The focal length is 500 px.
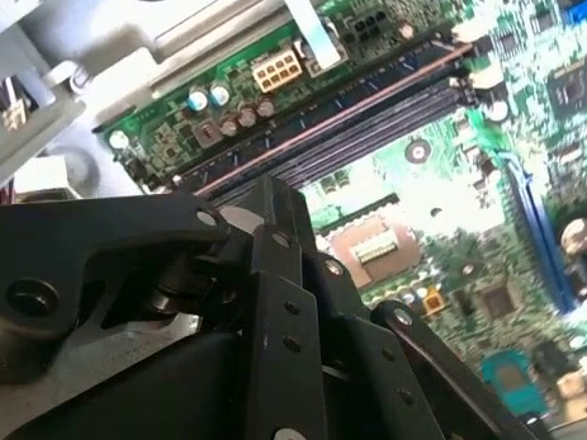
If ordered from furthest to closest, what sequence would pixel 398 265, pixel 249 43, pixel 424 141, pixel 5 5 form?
pixel 398 265 > pixel 424 141 > pixel 249 43 > pixel 5 5

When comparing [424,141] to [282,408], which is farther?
[424,141]

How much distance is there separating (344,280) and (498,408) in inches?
1.64

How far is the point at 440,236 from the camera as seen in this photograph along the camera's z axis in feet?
0.862

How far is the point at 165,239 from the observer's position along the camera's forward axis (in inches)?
3.80

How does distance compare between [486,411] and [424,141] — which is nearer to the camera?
[486,411]

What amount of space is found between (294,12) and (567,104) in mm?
133

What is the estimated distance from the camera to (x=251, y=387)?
0.225ft

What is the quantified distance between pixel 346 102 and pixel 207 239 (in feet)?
0.379

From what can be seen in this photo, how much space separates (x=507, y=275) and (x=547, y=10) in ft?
0.439

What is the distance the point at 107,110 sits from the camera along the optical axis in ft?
0.745

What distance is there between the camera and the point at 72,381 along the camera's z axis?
0.233 feet

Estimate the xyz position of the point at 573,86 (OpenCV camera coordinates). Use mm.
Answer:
(124, -59, 230)

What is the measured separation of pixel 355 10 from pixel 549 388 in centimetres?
23.2

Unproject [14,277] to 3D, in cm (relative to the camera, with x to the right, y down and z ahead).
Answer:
(-3.9, 0.8, 6.7)

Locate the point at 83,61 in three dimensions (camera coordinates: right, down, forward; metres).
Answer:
(-0.096, -0.072, 0.221)

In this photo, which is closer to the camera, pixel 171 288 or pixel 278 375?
pixel 278 375

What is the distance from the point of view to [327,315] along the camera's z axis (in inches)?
4.19

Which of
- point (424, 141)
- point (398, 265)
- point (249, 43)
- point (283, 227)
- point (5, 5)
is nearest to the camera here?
point (283, 227)

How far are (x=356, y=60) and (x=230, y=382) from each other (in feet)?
0.550

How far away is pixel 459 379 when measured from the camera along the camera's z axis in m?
0.104

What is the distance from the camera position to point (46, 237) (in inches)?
3.05

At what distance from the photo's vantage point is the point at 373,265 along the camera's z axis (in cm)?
26.6
